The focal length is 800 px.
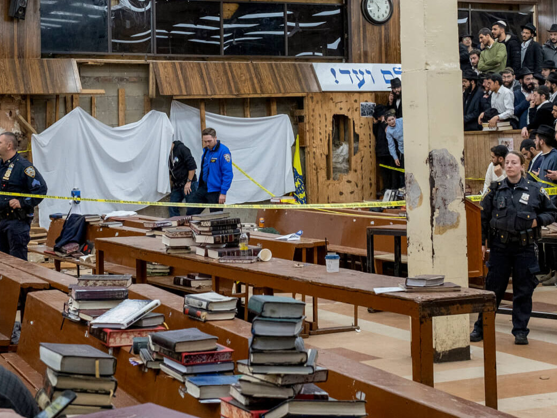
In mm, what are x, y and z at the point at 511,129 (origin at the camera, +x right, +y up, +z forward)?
(3899, 1327, 13715)

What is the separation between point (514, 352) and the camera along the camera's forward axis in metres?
6.95

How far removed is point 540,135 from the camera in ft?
36.0

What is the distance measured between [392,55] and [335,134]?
7.45 feet

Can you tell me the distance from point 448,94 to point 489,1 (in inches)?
534

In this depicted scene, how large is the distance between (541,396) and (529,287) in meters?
1.97

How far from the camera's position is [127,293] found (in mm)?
4746

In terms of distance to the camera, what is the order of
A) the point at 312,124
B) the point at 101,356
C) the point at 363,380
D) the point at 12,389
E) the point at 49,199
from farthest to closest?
the point at 312,124 > the point at 49,199 > the point at 363,380 > the point at 101,356 > the point at 12,389

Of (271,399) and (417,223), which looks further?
(417,223)

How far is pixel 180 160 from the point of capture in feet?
46.0

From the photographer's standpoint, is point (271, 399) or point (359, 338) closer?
point (271, 399)

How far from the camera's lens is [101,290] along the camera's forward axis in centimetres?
464

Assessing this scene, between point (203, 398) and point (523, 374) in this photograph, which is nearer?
point (203, 398)

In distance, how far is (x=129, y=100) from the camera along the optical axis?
1565 centimetres

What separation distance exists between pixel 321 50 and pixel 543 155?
24.7ft

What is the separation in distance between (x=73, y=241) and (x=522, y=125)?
826 cm

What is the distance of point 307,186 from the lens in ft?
56.6

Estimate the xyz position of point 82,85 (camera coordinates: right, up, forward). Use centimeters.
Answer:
(-377, 239, 1526)

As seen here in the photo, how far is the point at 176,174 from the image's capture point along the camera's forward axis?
14005 millimetres

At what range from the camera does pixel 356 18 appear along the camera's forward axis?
58.2 ft

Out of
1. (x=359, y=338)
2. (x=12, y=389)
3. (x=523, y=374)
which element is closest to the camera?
(x=12, y=389)

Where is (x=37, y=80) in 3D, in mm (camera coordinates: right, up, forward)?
(-4432, 2365, 14498)

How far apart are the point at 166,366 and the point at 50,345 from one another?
750mm
